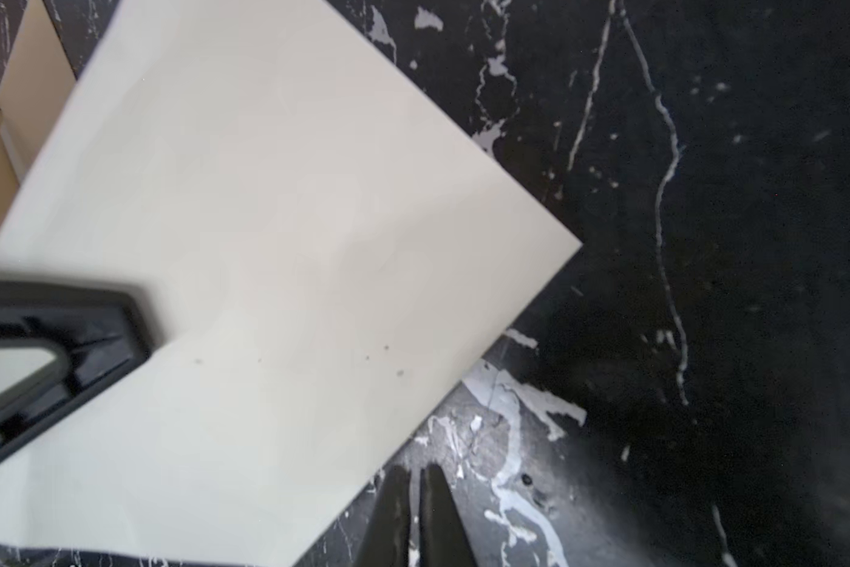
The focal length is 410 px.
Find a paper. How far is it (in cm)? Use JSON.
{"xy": [252, 177], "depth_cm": 8.6}
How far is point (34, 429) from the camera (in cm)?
7.6
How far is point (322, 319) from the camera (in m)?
0.102
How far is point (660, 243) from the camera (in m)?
0.098
